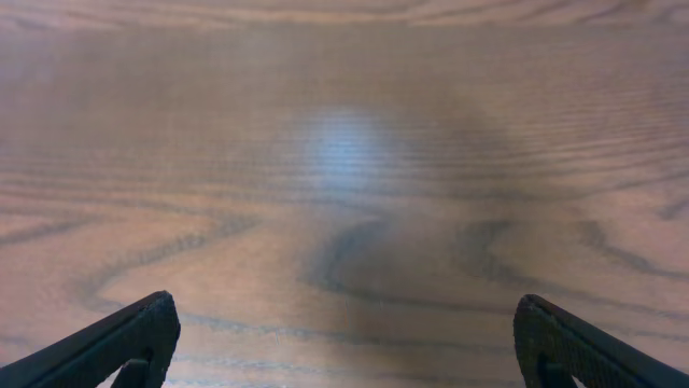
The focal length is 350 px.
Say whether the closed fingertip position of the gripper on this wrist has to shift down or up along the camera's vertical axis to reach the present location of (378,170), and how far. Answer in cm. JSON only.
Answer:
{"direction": "up", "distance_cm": 5.0}

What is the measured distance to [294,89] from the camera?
0.885 feet

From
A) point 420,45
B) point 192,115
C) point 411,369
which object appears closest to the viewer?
point 411,369

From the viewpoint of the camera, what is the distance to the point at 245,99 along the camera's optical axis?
267mm

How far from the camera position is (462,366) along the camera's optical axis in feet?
0.609

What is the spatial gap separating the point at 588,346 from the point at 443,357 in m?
0.135

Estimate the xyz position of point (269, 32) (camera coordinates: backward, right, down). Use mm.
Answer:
(-298, -61, -137)

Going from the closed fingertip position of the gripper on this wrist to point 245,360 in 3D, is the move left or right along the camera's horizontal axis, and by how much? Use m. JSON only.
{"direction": "left", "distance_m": 0.052}

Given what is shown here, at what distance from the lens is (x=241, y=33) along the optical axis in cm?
29.8

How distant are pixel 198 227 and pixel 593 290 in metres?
0.241

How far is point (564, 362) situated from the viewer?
0.244ft

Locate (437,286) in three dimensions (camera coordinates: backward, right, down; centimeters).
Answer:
(-20.4, 5.6, 5.5)

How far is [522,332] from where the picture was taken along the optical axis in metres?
0.091

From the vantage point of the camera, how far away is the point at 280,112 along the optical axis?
0.261m

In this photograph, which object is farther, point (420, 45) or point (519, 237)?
point (420, 45)

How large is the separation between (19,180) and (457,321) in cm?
30.2

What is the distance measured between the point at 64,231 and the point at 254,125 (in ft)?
0.461

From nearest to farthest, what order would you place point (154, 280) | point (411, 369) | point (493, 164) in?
point (411, 369), point (154, 280), point (493, 164)

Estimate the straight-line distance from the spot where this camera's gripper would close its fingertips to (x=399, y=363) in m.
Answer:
0.113

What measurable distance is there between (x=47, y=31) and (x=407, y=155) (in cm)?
32.9

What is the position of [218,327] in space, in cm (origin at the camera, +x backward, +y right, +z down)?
(-19.6, -7.0, 7.6)

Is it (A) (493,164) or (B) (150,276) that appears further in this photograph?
(A) (493,164)

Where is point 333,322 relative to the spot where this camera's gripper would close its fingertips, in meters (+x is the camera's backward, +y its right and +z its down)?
(-0.102, -0.004, 0.038)

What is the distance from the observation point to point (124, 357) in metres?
0.074

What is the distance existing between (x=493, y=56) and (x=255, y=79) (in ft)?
0.633

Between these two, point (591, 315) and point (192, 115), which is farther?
point (192, 115)

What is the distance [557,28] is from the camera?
295mm
